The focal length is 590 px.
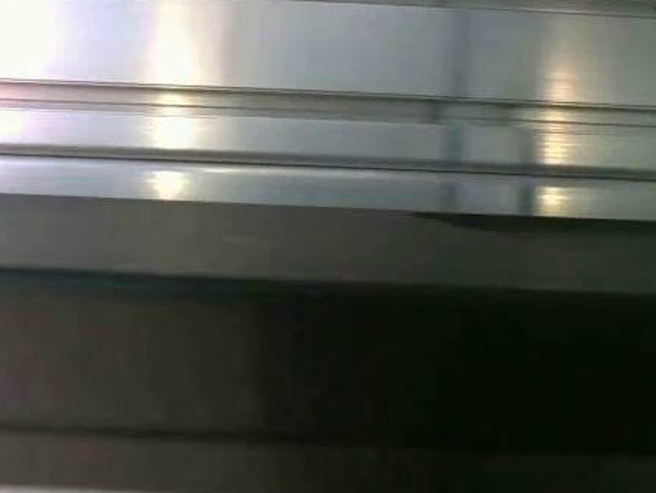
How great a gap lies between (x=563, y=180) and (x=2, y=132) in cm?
20.0

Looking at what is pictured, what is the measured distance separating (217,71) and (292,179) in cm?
4.5

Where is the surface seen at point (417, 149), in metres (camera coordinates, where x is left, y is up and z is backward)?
(-0.032, 0.035, -0.209)

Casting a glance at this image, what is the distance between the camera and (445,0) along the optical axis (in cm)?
19.5

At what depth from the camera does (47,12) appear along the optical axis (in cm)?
19.3

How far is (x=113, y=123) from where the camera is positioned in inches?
8.04

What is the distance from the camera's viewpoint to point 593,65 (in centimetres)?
19.7

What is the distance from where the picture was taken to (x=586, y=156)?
0.688ft

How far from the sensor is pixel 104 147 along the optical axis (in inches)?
8.17

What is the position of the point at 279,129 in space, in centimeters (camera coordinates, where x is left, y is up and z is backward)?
(1.7, 4.1, -20.4)

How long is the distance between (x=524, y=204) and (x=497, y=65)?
0.167ft

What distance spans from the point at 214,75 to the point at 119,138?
41 millimetres

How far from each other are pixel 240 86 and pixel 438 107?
0.228 ft

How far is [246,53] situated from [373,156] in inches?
2.20

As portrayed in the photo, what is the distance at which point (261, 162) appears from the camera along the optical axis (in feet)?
0.686

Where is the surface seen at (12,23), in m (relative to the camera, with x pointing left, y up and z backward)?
(0.105, 0.074, -0.194)

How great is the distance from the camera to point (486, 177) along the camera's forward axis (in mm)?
211

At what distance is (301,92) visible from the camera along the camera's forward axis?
19.9 centimetres
